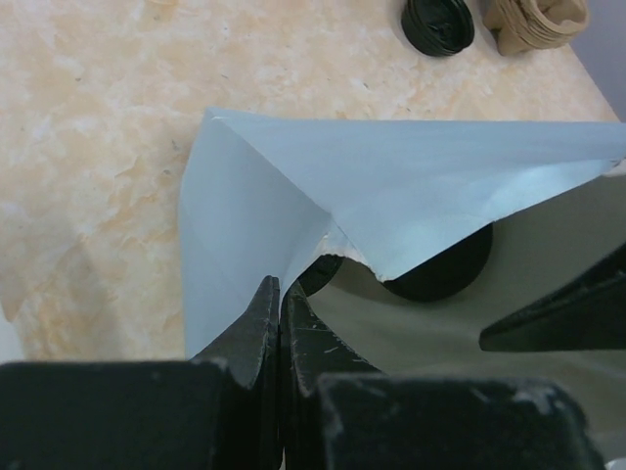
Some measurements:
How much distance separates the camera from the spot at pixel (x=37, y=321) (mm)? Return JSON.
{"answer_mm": 284}
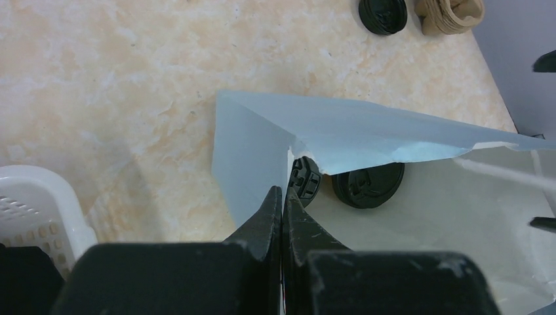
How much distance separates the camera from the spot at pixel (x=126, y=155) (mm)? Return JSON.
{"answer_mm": 331}
